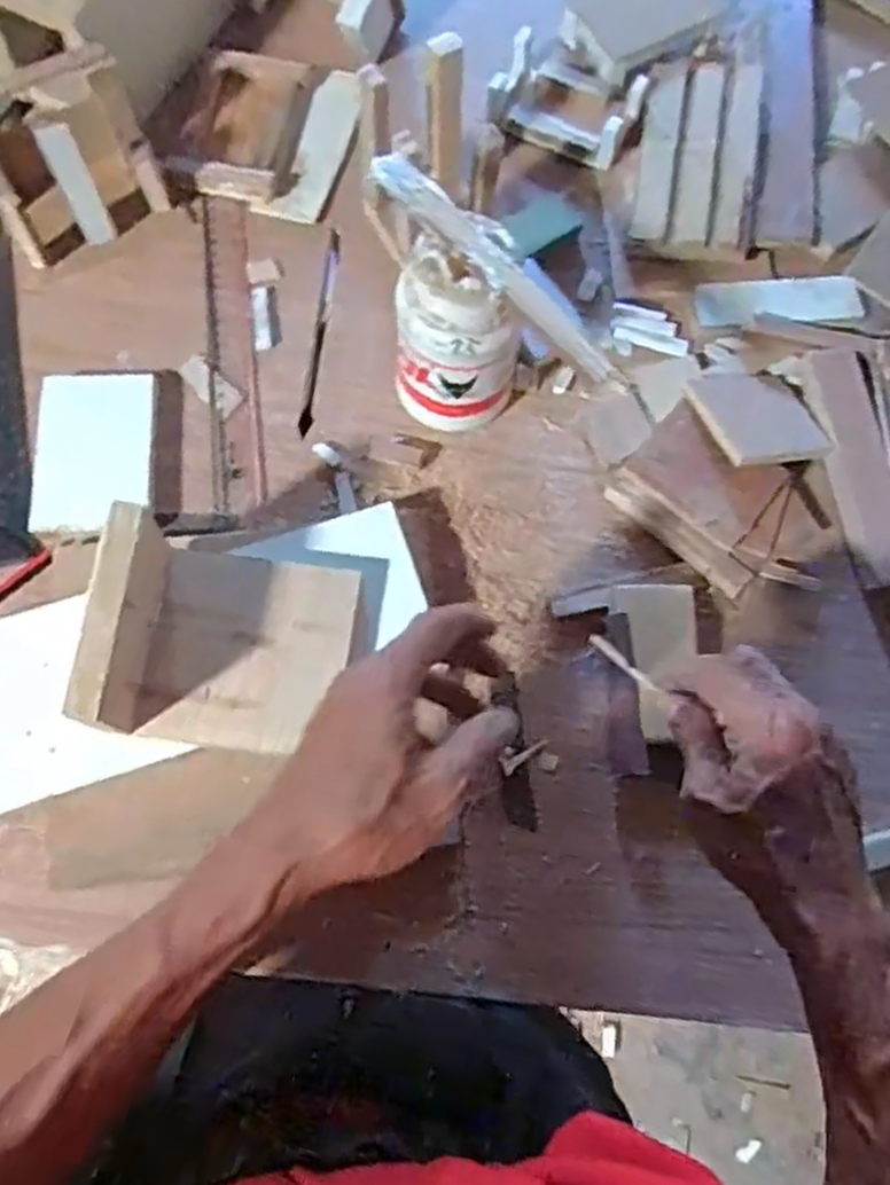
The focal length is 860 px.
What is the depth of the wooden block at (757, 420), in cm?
57.9
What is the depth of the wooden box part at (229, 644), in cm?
46.1
